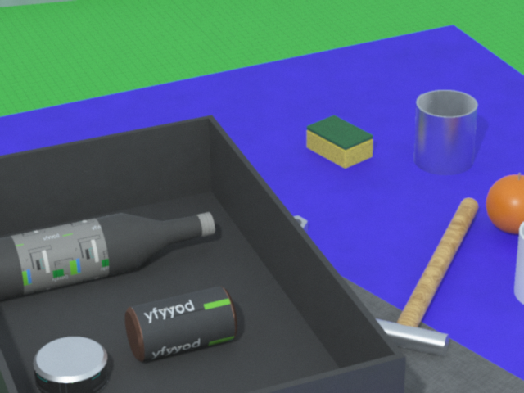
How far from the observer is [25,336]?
5.709 ft

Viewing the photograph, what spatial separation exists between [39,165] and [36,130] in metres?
0.31

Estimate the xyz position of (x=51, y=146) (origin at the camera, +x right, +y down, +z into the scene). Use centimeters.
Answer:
(-28.1, -6.6, 190.9)

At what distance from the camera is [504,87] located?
231.3cm

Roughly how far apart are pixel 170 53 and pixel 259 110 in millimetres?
2101

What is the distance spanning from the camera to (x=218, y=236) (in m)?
1.93

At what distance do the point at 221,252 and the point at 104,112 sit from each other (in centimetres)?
46.0

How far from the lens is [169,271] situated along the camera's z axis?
185.8 cm

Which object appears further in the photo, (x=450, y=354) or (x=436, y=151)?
(x=436, y=151)

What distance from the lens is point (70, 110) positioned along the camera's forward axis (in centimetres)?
226.5

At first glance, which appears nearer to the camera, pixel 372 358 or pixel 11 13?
pixel 372 358

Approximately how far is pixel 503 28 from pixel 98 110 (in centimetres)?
243.1

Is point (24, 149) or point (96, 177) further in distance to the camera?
point (24, 149)

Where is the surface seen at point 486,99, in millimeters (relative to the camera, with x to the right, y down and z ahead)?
(358, -155, 2276)

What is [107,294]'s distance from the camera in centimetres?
181.4

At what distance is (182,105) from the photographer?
227.4 centimetres

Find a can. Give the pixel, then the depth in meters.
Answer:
(181, 323), 1.667 meters

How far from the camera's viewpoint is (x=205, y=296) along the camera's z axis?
1691 millimetres

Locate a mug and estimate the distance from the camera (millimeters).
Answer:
[444,132], 2034 millimeters
